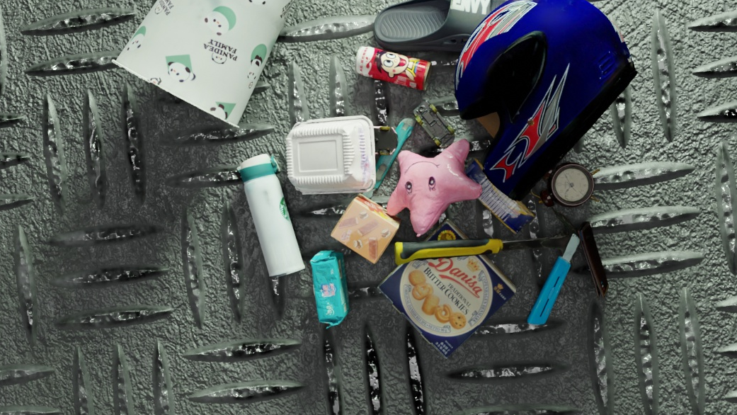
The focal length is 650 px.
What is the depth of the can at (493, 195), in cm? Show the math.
Opposite edges: (466, 162), (529, 222)
True span across the view ≈ 15.5 cm
Span in pixels = √((529 − 466)² + (222 − 162)²) = 87 px
Distance = focal length × true span / span in pixels = 650 × 15.5 / 87 = 115.8 cm
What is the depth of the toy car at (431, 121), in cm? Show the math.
Opposite edges: (419, 105), (451, 143)
True span across the view ≈ 9.2 cm
Span in pixels = √((451 − 419)² + (143 − 105)²) = 50 px
Distance = focal length × true span / span in pixels = 650 × 9.2 / 50 = 119.6 cm
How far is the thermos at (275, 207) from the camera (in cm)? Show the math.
Opposite edges: (255, 155), (288, 274)
True span across the view ≈ 22.8 cm
Span in pixels = √((288 − 255)² + (274 − 155)²) = 123 px
Distance = focal length × true span / span in pixels = 650 × 22.8 / 123 = 120.5 cm
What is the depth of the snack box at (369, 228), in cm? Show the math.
Opposite edges: (343, 213), (389, 243)
True span across the view ≈ 9.8 cm
Span in pixels = √((389 − 343)² + (243 − 213)²) = 55 px
Distance = focal length × true span / span in pixels = 650 × 9.8 / 55 = 115.8 cm
